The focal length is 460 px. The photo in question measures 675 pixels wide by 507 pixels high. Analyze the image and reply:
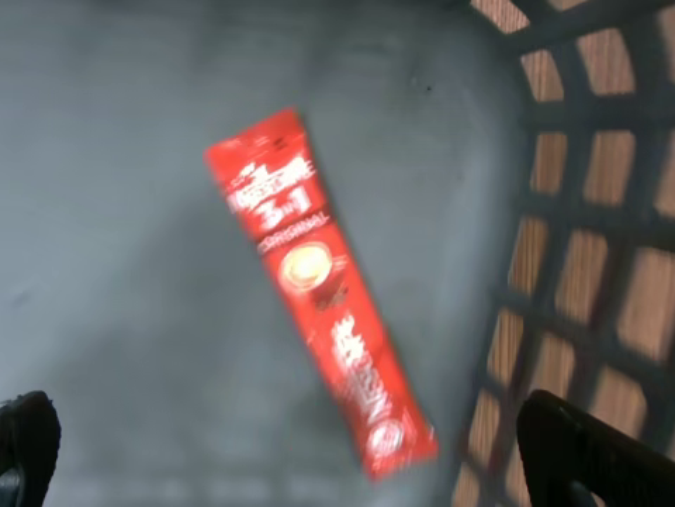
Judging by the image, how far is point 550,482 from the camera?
0.289 feet

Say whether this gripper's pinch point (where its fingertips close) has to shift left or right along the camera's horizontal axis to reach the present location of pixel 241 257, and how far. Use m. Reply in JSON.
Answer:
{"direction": "left", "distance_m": 0.026}

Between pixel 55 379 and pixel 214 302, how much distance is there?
70mm

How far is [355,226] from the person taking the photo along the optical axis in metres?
0.169

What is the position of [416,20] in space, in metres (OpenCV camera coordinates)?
(0.026, -0.077, 0.154)

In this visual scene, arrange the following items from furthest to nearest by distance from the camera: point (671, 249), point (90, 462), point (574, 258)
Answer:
1. point (90, 462)
2. point (574, 258)
3. point (671, 249)

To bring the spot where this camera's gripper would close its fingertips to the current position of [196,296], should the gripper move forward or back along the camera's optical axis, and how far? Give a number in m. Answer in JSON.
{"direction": "forward", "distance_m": 0.074}

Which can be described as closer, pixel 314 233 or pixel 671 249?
pixel 671 249

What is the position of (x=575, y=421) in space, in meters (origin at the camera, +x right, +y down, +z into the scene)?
(0.040, 0.029, 0.081)

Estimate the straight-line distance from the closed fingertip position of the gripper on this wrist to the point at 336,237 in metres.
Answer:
0.082

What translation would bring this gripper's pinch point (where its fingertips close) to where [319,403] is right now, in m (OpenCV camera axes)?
(0.003, 0.029, 0.096)

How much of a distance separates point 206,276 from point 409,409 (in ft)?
0.322

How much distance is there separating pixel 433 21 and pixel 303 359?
13.1 centimetres

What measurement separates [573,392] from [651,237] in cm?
5.6

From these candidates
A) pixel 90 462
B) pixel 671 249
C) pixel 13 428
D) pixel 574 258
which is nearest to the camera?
pixel 13 428

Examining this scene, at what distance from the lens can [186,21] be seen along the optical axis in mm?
143

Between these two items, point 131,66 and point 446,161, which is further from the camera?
point 446,161

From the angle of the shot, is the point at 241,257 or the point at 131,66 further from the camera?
the point at 241,257

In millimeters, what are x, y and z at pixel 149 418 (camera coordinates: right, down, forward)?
(-76, 67, 178)

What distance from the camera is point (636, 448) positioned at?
0.072m

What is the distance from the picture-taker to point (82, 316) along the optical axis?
0.162 metres

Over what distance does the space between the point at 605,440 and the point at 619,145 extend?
0.328 ft

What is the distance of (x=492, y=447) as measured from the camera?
0.615 feet

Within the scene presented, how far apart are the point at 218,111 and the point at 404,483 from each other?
177 mm

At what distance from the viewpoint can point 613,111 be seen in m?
0.142

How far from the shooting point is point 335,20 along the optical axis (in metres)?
0.148

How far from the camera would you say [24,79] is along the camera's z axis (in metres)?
0.139
